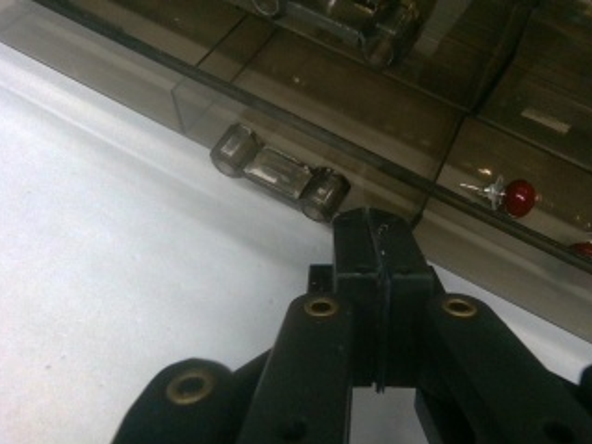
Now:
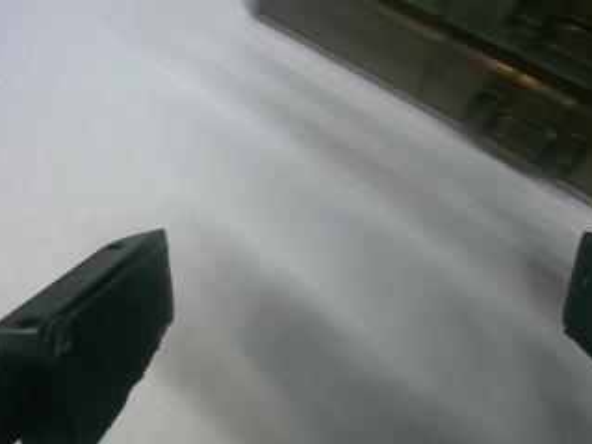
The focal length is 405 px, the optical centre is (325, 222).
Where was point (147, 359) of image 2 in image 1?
on the gripper
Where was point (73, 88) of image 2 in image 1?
out of view
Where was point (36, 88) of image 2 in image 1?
out of view
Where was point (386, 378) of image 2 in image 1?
hidden
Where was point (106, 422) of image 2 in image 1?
on the gripper
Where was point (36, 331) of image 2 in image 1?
on the gripper
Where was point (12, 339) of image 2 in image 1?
on the gripper
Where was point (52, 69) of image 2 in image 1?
out of view
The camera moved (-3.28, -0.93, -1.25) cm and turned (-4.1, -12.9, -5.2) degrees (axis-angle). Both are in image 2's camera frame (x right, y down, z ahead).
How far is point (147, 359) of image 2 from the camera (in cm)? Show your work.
Same point in image 1: it moves with the camera, so can't triangulate
Depth by eye ≈ 7.7 cm
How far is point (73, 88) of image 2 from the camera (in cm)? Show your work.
Same point in image 1: out of view, so can't triangulate
Depth by eye ≈ 15.9 cm
